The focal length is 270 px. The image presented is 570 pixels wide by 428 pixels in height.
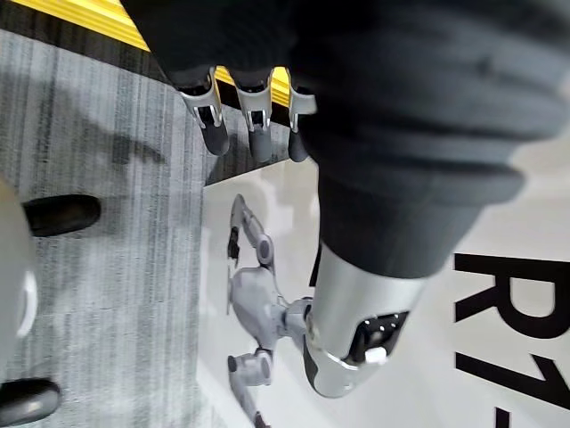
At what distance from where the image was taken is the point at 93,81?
0.530 m

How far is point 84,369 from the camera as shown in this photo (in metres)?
0.492

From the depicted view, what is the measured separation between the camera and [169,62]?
0.074 meters

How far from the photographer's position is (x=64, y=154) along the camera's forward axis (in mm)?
503

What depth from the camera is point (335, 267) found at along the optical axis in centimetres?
7.4

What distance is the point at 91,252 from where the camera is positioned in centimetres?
50.0

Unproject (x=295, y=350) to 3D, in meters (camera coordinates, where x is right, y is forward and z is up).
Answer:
(0.002, 0.332, -0.161)

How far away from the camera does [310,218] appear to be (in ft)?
1.062

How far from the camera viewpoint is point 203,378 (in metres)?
0.596

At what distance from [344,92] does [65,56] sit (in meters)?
0.701

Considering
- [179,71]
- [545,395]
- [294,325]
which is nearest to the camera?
[179,71]

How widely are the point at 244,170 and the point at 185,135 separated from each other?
0.160 meters

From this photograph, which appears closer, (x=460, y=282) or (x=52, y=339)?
(x=460, y=282)

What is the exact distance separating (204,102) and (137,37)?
40.7cm

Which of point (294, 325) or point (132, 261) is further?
point (132, 261)

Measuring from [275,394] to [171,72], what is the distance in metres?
0.391

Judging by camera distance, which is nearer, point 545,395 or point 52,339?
point 545,395

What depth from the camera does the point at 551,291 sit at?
0.154 metres

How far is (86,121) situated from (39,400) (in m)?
0.512

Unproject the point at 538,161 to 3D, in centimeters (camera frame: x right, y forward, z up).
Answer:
(15.0, 16.2, 3.6)

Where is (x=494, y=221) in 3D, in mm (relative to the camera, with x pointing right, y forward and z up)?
(134, 178, -1)

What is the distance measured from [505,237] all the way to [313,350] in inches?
5.89

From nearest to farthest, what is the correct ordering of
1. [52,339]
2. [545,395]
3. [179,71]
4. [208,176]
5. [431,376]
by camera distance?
[179,71], [545,395], [431,376], [52,339], [208,176]
